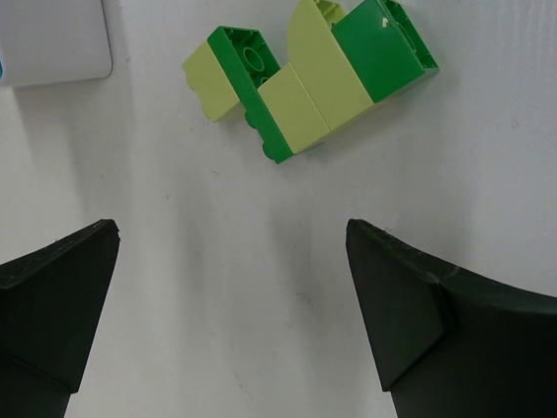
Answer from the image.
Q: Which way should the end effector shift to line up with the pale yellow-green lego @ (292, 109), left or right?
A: right
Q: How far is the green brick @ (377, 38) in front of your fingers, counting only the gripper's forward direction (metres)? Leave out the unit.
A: 0.038
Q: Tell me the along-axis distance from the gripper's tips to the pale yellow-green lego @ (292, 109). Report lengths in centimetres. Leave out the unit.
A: 3.8
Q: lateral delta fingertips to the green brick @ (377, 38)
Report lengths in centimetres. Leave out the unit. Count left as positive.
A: -5.1
